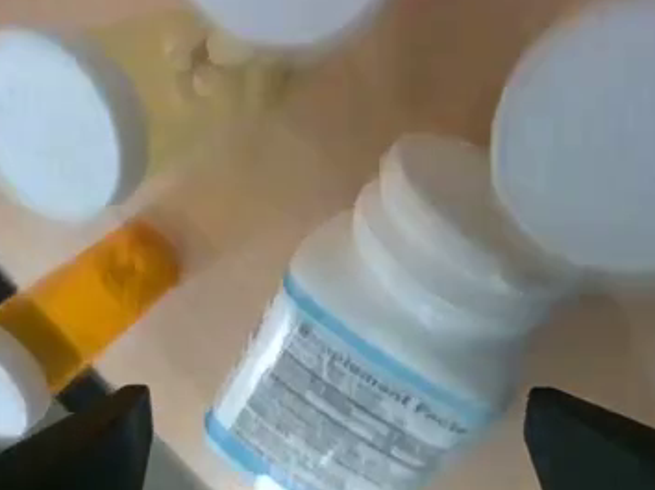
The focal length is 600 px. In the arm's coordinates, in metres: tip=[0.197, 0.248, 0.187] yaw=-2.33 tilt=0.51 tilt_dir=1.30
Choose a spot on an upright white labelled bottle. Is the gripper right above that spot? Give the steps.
Upright white labelled bottle: pixel (376, 394)
Where the gripper would land: (343, 411)
Gap right in the picture ≈ 0.007 m
Gap up in the picture ≈ 0.010 m
Picture right, in the arm's axes = (cos(yaw), sin(yaw)) = (cos(-2.33), sin(-2.33)) = (-0.688, -0.725)
Picture up, in the arm's axes = (-sin(yaw), cos(yaw)) = (0.725, -0.688)
Move = gap right × picture right + gap up × picture up = 0.007 × (-0.688, -0.725) + 0.010 × (0.725, -0.688) = (0.002, -0.012) m
Goal = tip + move = (0.197, 0.248) + (0.002, -0.012) = (0.199, 0.236) m
Length of the move = √(0.002² + (-0.012)²) = 0.012 m
Lined up (within 0.02 m)? 0.012 < 0.02, so yes
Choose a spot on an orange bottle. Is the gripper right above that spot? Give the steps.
Orange bottle: pixel (61, 330)
Where the gripper would land: (343, 411)
Gap right in the picture ≈ -0.067 m
Gap up in the picture ≈ -0.001 m
Picture right, in the arm's axes = (cos(yaw), sin(yaw)) = (cos(-2.33), sin(-2.33)) = (-0.688, -0.725)
Picture up, in the arm's axes = (-sin(yaw), cos(yaw)) = (0.725, -0.688)
Move = gap right × picture right + gap up × picture up = -0.067 × (-0.688, -0.725) + (-0.001) × (0.725, -0.688) = (0.045, 0.049) m
Goal = tip + move = (0.197, 0.248) + (0.045, 0.049) = (0.242, 0.297) m
Length of the move = √(0.045² + 0.049²) = 0.067 m
Lined up (within 0.02 m)? 0.067 ≥ 0.02, so no
